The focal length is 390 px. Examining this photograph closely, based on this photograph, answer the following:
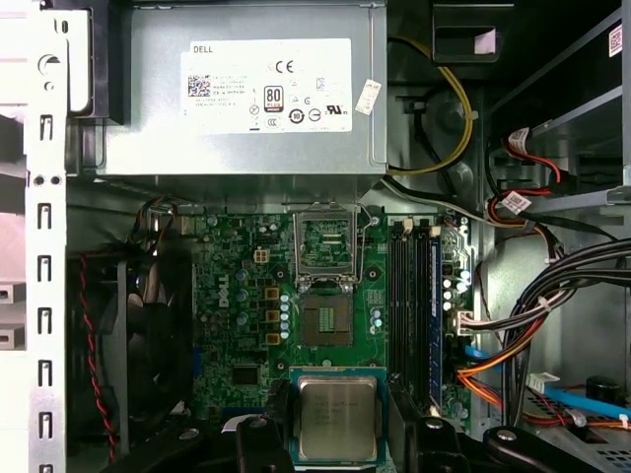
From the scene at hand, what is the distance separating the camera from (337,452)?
0.150 m

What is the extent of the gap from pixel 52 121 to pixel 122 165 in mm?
31

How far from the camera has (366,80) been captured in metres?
0.176

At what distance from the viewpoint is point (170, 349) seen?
237 mm

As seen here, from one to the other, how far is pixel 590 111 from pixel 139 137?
0.747ft

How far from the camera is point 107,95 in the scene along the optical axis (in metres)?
0.167

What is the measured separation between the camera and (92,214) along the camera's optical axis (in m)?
0.189

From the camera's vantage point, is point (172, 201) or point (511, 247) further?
point (511, 247)

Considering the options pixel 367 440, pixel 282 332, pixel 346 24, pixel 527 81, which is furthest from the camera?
pixel 282 332

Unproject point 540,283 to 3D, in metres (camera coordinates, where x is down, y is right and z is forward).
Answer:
(0.029, 0.153, 0.263)

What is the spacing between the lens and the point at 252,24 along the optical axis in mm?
176

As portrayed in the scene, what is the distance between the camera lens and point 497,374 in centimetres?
31.7

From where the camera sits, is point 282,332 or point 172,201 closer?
point 172,201

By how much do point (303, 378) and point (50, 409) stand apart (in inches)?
4.29

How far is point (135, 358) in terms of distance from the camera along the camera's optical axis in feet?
0.667

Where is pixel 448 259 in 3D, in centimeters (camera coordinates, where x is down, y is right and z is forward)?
(1.5, 10.6, 31.3)

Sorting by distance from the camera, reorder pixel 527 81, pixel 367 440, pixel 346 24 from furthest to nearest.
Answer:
pixel 527 81, pixel 346 24, pixel 367 440

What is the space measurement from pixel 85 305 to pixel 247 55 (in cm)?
13.4

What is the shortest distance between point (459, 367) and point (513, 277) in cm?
9.4

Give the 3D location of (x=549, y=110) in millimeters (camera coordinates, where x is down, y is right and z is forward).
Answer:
(-80, 144, 238)

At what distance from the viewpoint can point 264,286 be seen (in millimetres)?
318

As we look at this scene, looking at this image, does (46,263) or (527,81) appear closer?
(46,263)

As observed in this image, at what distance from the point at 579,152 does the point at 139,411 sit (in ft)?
1.127
